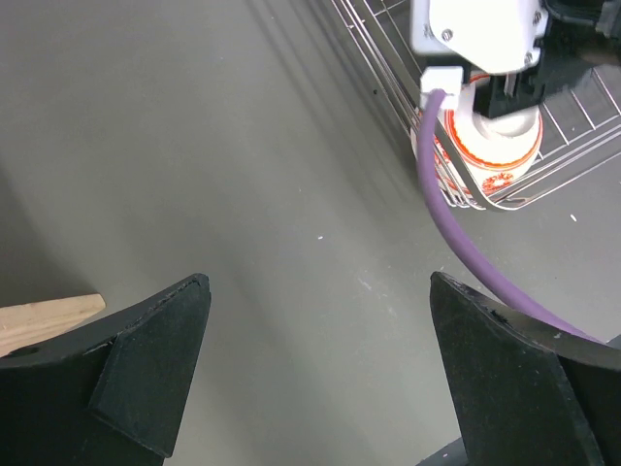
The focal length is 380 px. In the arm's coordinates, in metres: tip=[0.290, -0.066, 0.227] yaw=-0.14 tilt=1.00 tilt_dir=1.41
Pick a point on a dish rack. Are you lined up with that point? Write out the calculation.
Dish rack: pixel (580, 116)
Spot straight below the gripper: (316, 283)
Offset right in the picture ≈ 0.269 m
Offset up in the picture ≈ 0.163 m
Picture right, in the arm's axes = (cos(yaw), sin(yaw)) = (cos(-0.14), sin(-0.14)) = (0.990, -0.140)
Picture up, in the arm's axes = (-sin(yaw), cos(yaw)) = (0.140, 0.990)
Move = offset right · picture right + offset up · picture up = 0.269 · (0.990, -0.140) + 0.163 · (0.140, 0.990) = (0.289, 0.124) m
Goal = tip + move = (0.290, -0.066) + (0.289, 0.124) = (0.579, 0.058) m
Distance to move = √(0.289² + 0.124²) = 0.314 m
Lined up (within 0.02 m)? 0.314 ≥ 0.02, so no
